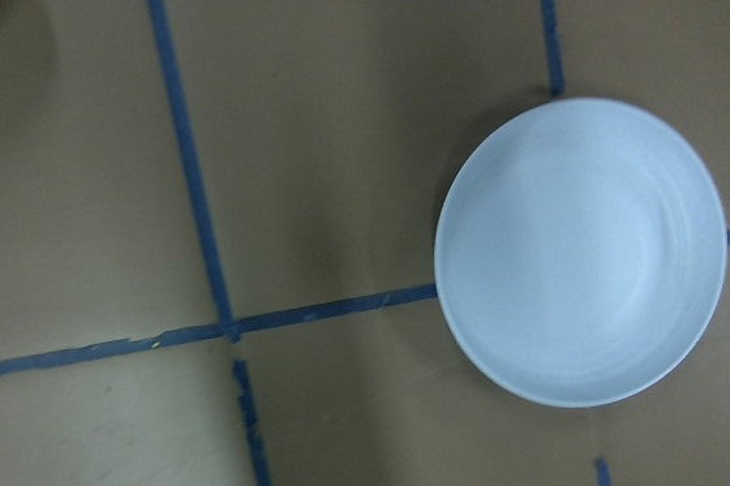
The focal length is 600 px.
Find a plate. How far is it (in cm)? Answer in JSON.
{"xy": [580, 244], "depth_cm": 42.3}
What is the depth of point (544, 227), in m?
0.420
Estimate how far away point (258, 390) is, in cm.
43.4
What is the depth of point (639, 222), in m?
0.422
